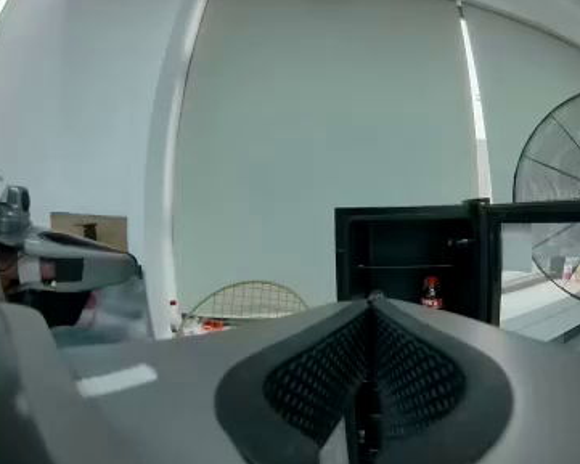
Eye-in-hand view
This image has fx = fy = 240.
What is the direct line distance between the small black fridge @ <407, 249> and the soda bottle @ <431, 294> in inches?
6.5
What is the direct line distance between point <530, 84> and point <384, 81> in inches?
49.6
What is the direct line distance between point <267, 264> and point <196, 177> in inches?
22.9
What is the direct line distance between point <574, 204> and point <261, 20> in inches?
68.2
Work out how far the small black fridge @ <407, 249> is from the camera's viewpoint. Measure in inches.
25.9
